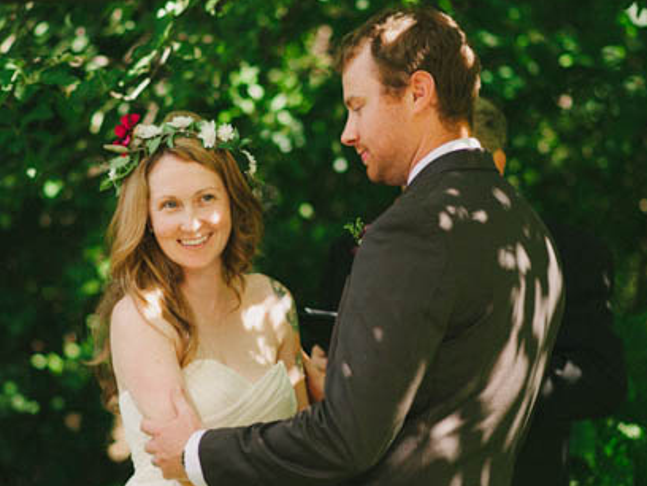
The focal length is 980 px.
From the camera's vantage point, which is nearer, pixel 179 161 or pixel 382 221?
pixel 382 221

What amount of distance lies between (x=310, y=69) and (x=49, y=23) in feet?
5.49

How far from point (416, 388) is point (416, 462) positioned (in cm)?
20

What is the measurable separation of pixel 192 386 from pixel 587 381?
1275 mm

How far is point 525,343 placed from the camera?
7.58ft

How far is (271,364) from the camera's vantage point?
9.16ft

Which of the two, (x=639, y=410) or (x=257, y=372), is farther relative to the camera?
(x=639, y=410)

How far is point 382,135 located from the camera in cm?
236

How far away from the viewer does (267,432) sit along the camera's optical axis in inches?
86.6

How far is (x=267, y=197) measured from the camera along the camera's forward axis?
309 cm

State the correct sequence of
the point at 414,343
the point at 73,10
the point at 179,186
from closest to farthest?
the point at 414,343 < the point at 179,186 < the point at 73,10

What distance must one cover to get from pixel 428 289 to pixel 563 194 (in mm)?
4022

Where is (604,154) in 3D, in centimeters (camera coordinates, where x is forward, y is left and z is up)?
(586, -163, 51)

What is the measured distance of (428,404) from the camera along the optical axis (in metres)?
2.21

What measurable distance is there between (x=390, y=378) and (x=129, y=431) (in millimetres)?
973

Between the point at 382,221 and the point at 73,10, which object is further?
the point at 73,10

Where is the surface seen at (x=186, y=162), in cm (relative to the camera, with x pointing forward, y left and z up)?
(275, 39, 23)

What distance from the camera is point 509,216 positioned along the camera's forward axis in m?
2.29

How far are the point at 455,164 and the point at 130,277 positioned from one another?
100 cm

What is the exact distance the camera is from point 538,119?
18.2 feet

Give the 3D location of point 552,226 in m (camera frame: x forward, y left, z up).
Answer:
(3.44, -0.78, 0.06)

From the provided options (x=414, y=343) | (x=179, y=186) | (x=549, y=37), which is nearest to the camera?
(x=414, y=343)

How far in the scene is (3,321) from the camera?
19.6 ft
